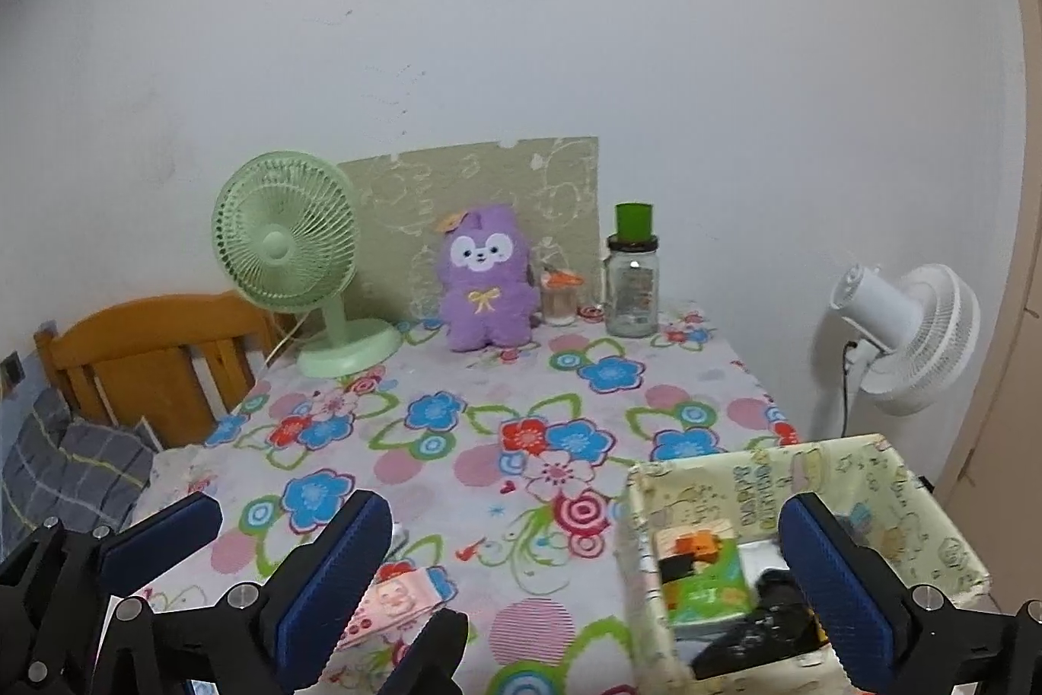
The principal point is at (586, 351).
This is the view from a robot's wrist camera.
Provide the 3D position vector of the purple plush toy in the camera's frame, axes x right, y down, z forward, in mm.
=> (-130, -81, 626)
Along the camera axes (x right, y down, z forward), how far is the white floor fan from the camera in each direction? Give signed values in mm.
=> (562, -65, 636)
